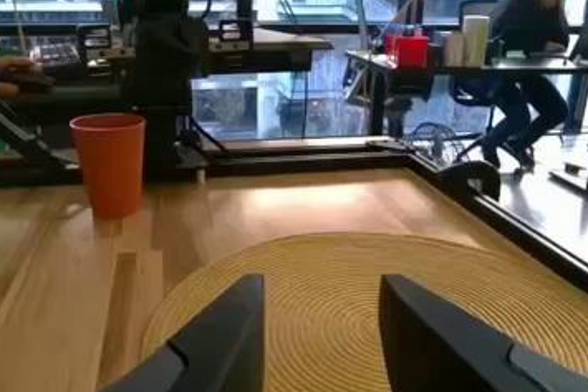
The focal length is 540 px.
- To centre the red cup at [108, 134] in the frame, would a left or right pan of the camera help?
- Left
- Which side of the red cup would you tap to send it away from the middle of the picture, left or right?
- Right
